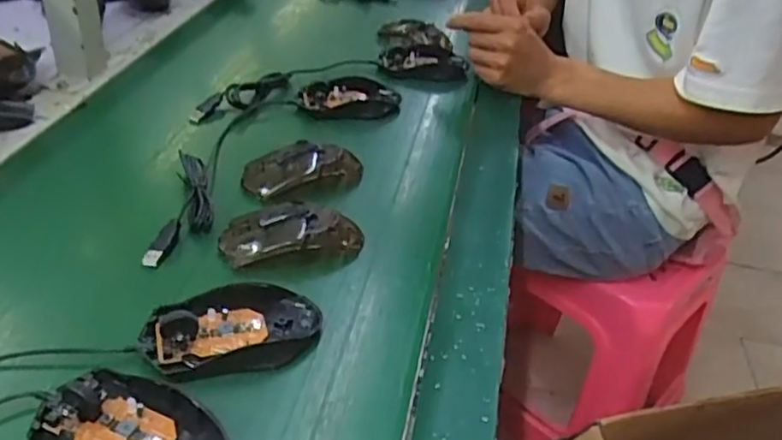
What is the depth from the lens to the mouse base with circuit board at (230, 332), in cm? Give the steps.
Opposite edges: (138, 342), (322, 316)
Real size parallel to the image plane ≈ 12.3 cm
Size in the image = √((322 − 138)² + (342 − 316)²) = 186 px
Focal length ≈ 670 px
Depth = focal length × real size / size in the image = 670 × 12.3 / 186 = 44.3 cm
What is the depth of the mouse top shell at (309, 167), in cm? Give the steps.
Opposite edges: (241, 183), (362, 164)
Real size parallel to the image plane ≈ 11.1 cm
Size in the image = √((362 − 241)² + (183 − 164)²) = 122 px
Depth = focal length × real size / size in the image = 670 × 11.1 / 122 = 61.0 cm
